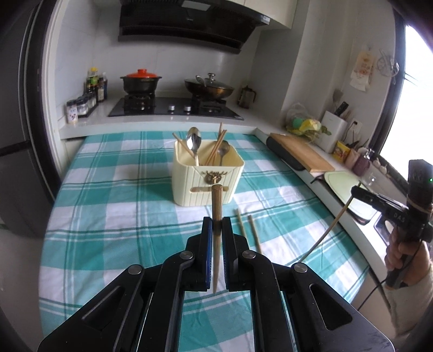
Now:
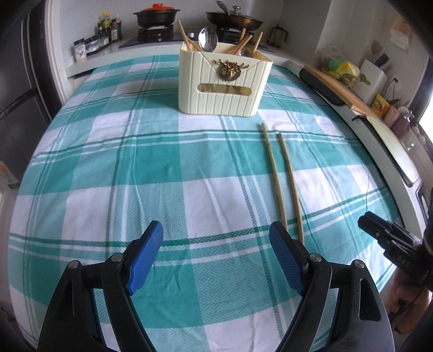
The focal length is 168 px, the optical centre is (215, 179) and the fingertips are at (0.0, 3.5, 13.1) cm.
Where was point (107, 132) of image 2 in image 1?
[121, 221]
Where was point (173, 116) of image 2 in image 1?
[172, 209]
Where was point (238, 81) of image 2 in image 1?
[219, 183]
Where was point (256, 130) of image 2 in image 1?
[232, 215]
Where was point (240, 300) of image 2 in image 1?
[237, 326]
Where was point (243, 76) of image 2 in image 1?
[223, 179]
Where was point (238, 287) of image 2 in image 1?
[234, 319]
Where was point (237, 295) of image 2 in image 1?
[234, 324]
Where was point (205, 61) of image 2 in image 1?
[196, 172]
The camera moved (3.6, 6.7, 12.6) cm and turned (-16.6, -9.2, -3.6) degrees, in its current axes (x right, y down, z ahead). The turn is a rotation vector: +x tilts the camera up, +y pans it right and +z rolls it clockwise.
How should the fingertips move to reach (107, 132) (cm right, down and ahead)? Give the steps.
In image 1: (121, 221)
Lens distortion: too large to triangulate
Depth by eye ≈ 25.0 cm
Right of the camera ≈ -19.5 cm
Down from the camera ≈ -8.5 cm
From the fingertips = (right, down, depth) - fingertips = (-19.5, -8.5, 25.0) - (0.0, 3.5, 13.1) = (-19.5, -12.0, 11.9) cm
If I closed now, would that point be between the fingertips? no
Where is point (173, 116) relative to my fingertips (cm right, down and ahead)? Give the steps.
In image 1: (172, 209)
Lens distortion: too large to triangulate
Depth by eye ≈ 29.1 cm
Right of the camera ≈ -7.7 cm
Down from the camera ≈ -11.7 cm
From the fingertips = (right, down, depth) - fingertips = (-7.7, -11.7, 29.1) - (0.0, 3.5, 13.1) = (-7.7, -15.2, 16.0) cm
If I closed now, would that point be between the fingertips? no
